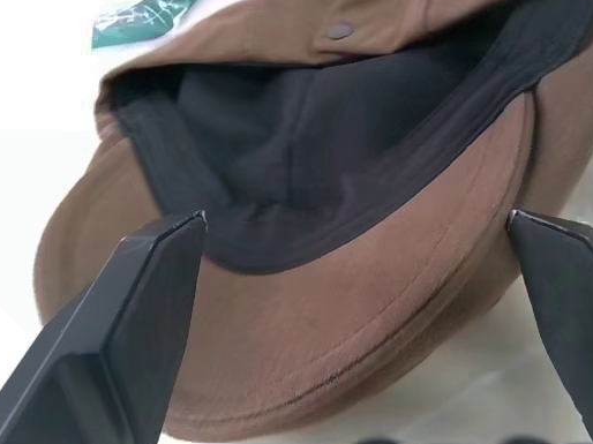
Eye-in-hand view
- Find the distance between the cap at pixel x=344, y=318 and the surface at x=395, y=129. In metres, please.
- A string stretched from the cap at pixel x=344, y=318 to the surface at x=395, y=129 would measure 0.068 m.
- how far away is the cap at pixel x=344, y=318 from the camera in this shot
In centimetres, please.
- The distance from the camera to the cap at pixel x=344, y=318 is 10.4 cm.
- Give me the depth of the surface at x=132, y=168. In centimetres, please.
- In this image, the depth of the surface at x=132, y=168 is roughly 17.0 cm.
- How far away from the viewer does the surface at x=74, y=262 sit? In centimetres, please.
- The camera sees the surface at x=74, y=262 at a depth of 15.0 cm.
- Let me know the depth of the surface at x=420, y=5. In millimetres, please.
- The surface at x=420, y=5 has a depth from the camera of 155 mm.
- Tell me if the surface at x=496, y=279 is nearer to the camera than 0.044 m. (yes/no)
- no
